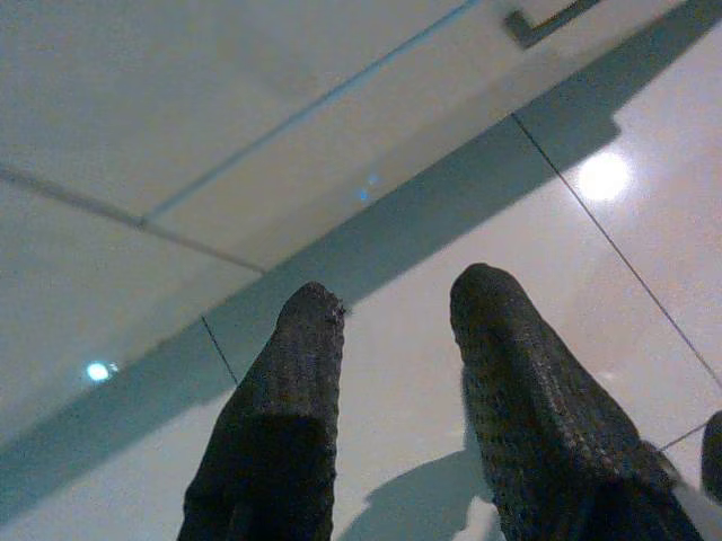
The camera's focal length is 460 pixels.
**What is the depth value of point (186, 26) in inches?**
~8.2 inches

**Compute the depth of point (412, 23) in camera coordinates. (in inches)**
~12.0 inches

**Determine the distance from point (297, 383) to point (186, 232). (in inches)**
~13.9 inches

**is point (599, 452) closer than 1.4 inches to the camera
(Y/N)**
N

